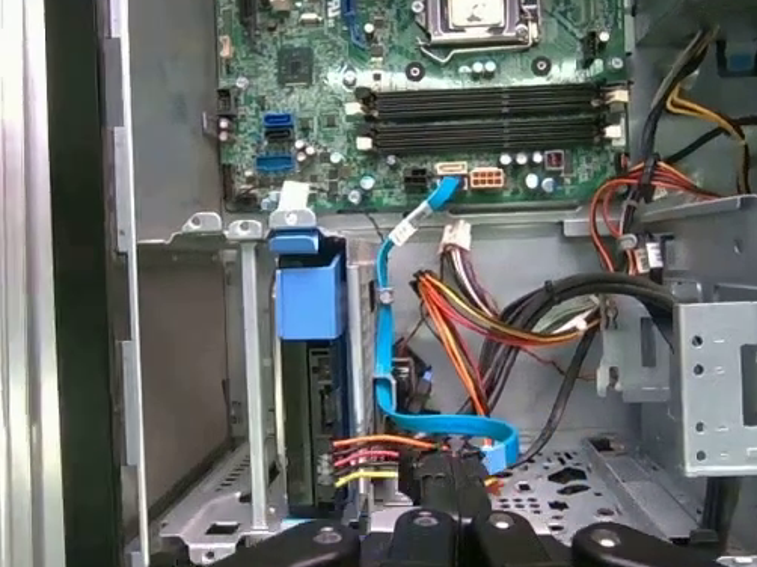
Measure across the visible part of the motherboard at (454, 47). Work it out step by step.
Actual size ≈ 25.1 cm
Edges: (219, 47), (625, 47)
Size in pixels = 625 - 219 = 406 px
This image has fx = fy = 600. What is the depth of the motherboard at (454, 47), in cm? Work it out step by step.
Distance from the camera = focal length × actual size / size in pixels = 600 × 25.1 / 406 = 37.1 cm
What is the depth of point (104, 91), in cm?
21.6
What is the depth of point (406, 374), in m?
0.351
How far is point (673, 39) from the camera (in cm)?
36.0
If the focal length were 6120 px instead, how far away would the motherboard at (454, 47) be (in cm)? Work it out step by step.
Distance from the camera = focal length × actual size / size in pixels = 6120 × 25.1 / 406 = 378.4 cm
